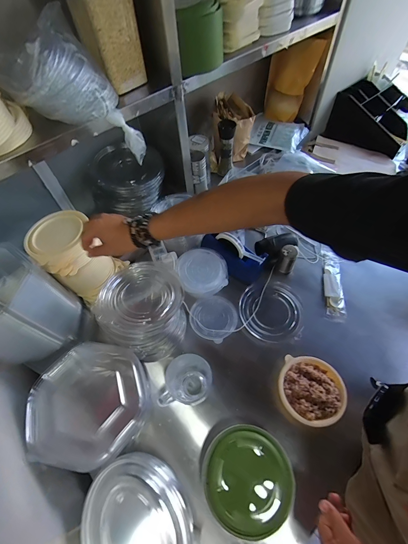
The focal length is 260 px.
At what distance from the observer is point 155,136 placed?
0.797 m

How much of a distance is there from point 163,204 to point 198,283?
0.972ft

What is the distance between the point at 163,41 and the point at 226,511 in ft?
3.065

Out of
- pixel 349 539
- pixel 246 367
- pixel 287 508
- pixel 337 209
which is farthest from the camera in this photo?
pixel 246 367

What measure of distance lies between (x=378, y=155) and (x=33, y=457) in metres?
1.541

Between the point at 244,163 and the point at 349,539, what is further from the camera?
the point at 244,163

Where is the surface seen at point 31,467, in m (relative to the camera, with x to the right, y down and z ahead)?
(-0.318, 0.362, 0.474)

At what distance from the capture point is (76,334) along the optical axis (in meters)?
0.704

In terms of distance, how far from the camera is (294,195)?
1.066 feet

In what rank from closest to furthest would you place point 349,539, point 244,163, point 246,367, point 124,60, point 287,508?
point 349,539
point 287,508
point 124,60
point 246,367
point 244,163

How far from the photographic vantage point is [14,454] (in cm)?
46.6

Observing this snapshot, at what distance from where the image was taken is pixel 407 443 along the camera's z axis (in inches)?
14.68

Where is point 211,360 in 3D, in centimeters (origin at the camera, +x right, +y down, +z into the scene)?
(2.5, 28.6, 83.3)

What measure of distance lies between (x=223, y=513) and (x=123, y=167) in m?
0.892

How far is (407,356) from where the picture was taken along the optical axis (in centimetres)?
68.4

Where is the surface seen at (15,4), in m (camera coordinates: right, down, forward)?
(-0.373, -0.528, 0.508)

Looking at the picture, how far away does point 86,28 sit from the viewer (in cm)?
51.2

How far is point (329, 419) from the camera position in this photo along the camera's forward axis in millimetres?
572

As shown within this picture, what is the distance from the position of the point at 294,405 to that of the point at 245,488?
0.201 m

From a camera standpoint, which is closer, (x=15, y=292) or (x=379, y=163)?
(x=15, y=292)

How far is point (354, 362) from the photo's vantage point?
0.709 meters

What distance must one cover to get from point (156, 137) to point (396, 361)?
3.084 feet

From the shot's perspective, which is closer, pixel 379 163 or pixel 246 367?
pixel 246 367
